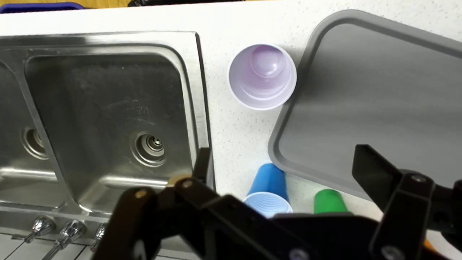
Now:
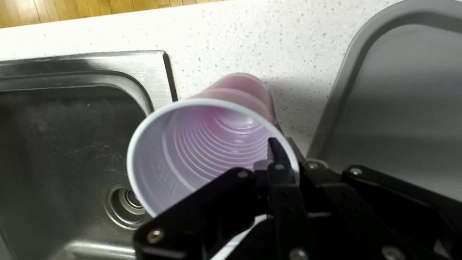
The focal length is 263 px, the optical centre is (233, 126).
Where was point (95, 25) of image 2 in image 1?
[148, 12]
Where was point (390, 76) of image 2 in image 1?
[335, 53]
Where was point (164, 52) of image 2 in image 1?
[196, 33]
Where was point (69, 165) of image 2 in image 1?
[104, 115]
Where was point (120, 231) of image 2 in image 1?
[143, 168]
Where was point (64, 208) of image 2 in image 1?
[98, 150]
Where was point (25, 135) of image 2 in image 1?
[69, 91]
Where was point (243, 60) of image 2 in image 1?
[248, 40]
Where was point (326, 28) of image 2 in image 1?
[299, 22]
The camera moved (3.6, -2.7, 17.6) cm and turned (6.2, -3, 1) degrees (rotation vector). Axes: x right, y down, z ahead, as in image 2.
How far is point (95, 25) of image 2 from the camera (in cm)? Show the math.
In image 1: (148, 12)
Lens distortion: small
Without the rotation = (148, 12) rotated by (-6.2, 3, -1) degrees = (164, 47)
Parallax in x = 164 - 95 = 69 px
Pixels from centre = 164 - 233 = -69 px
Depth = (focal length * move right - pixels from centre * move ahead) / parallax = (263 * 3.6 - (-69) * 17.6) / 69 = (946.8 - (-1214.4)) / 69 = 2161.2 / 69 = 31.3 cm
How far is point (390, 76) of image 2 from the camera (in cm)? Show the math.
In image 1: (335, 53)
Lens distortion: small
Without the rotation = (335, 53) rotated by (-6.2, 3, -1) degrees = (347, 80)
Parallax in x = 347 - 390 = -43 px
Pixels from centre = 347 - 233 = 114 px
Depth = (focal length * move right - pixels from centre * move ahead) / parallax = (263 * 3.6 - 114 * 17.6) / (-43) = (946.8 - 2006.4) / (-43) = -1059.6 / (-43) = 24.6 cm
